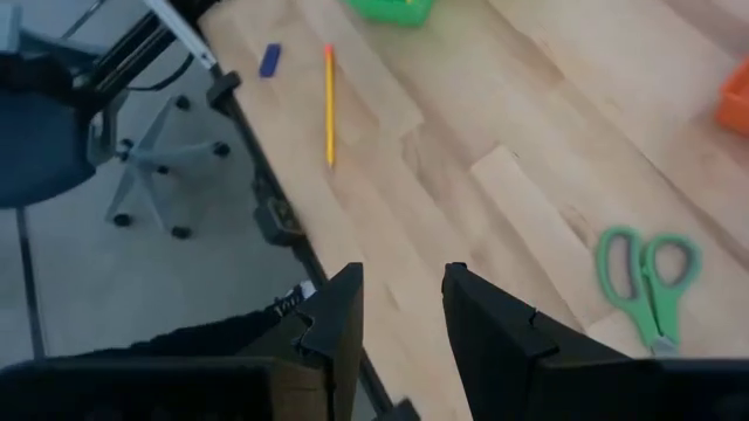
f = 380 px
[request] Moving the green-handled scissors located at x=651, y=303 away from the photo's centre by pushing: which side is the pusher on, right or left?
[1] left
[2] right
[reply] 1
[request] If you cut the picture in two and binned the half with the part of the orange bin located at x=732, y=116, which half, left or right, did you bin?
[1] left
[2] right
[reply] 2
